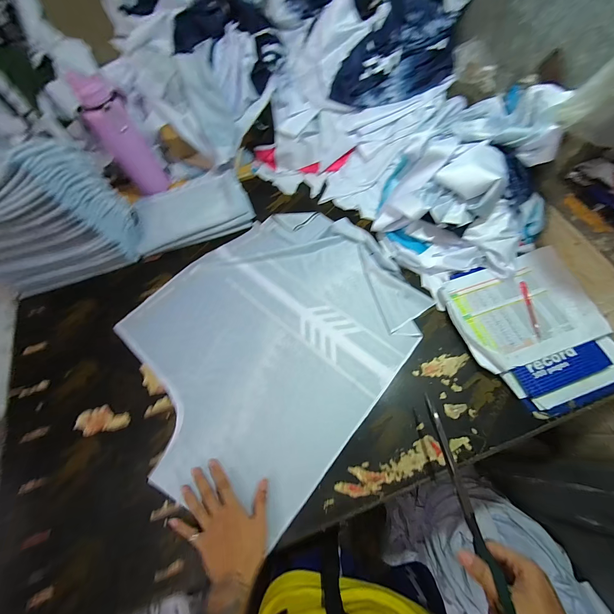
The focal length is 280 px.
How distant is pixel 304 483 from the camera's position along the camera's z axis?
50.6cm

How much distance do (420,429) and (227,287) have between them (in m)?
0.523

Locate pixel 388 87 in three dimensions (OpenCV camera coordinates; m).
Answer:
(0.211, -0.570, 0.720)

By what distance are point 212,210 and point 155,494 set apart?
0.639m

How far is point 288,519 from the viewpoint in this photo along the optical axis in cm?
47.9

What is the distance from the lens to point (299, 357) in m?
0.610

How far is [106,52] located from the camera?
35.44 inches

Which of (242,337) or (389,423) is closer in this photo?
(389,423)

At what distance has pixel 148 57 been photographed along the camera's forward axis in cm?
69.4

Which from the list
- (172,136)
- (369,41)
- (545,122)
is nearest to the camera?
(545,122)

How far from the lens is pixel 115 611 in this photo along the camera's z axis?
438 millimetres

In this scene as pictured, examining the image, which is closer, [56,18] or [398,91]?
[398,91]

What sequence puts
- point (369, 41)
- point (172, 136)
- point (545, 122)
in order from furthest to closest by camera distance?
point (172, 136), point (369, 41), point (545, 122)

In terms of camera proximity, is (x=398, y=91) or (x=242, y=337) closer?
(x=242, y=337)

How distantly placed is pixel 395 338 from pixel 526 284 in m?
0.313

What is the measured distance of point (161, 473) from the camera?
20.36 inches

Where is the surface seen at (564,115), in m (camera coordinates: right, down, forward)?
(0.423, -0.315, 0.456)

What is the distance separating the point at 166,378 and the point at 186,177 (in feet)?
1.990

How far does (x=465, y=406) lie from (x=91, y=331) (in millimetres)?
844

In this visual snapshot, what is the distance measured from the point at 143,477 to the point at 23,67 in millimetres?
960

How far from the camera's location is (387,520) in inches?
42.86

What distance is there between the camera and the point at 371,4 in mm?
666

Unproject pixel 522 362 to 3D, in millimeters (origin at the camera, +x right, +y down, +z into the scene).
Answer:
(427, 110, 550)
